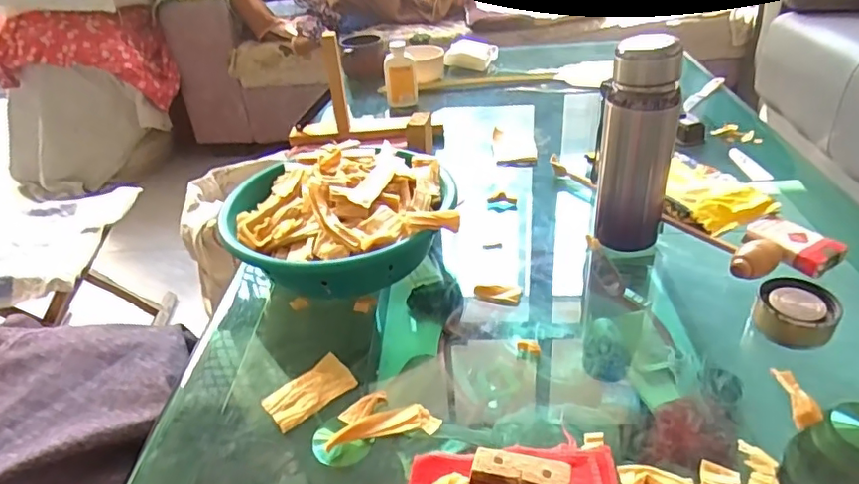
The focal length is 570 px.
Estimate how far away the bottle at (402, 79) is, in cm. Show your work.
Edge pixels: (397, 40), (403, 109)
True span ≈ 13.0 cm
Span in the image = sqrt((403 - 397)^2 + (109 - 40)^2) = 69 px
Depth = focal length * true span / span in the image = 570 * 13.0 / 69 = 107.4 cm
